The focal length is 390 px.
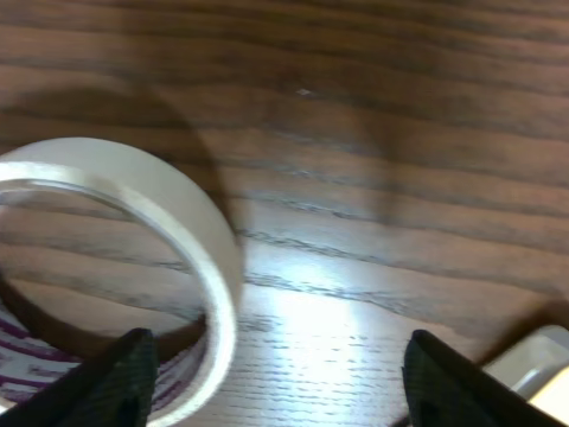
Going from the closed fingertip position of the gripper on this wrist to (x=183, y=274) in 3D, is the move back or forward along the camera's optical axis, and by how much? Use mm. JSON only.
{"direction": "forward", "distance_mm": 28}

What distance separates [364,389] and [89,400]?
108 mm

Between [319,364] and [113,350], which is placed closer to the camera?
[113,350]

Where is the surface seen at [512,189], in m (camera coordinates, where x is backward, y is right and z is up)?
(-0.113, 0.067, 0.007)

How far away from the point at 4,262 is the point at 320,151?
10.6cm

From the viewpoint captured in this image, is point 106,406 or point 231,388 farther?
point 231,388

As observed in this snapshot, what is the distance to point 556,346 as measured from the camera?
0.123 meters

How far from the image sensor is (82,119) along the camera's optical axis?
10.4cm

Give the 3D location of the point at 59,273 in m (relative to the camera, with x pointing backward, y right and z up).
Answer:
(-0.123, -0.073, -0.019)

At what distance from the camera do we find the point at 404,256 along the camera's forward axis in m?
0.122

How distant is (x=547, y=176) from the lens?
112 mm

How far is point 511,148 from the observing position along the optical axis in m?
0.108

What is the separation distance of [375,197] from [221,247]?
47mm

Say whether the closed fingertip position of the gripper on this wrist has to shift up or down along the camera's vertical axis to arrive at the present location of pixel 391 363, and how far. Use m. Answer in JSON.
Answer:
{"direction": "down", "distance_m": 0.020}

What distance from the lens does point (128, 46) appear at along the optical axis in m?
0.097

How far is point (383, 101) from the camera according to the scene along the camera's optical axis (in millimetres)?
103

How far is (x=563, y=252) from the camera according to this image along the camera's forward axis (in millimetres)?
122

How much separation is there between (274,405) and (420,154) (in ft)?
0.349

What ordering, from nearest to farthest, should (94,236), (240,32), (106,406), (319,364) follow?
(106,406) → (240,32) → (94,236) → (319,364)

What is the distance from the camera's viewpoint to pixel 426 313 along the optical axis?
131 millimetres

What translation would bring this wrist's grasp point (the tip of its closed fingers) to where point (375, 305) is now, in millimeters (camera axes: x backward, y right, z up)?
(-34, 33, 3)

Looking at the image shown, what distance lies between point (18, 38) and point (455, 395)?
0.128 meters

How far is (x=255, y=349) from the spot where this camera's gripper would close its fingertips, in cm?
4.4

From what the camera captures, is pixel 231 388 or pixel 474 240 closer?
pixel 474 240

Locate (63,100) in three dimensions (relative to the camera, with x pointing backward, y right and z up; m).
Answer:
(-0.102, -0.059, 0.030)

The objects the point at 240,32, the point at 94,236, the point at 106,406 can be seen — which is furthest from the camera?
the point at 94,236

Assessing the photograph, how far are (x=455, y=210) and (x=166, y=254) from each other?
89mm
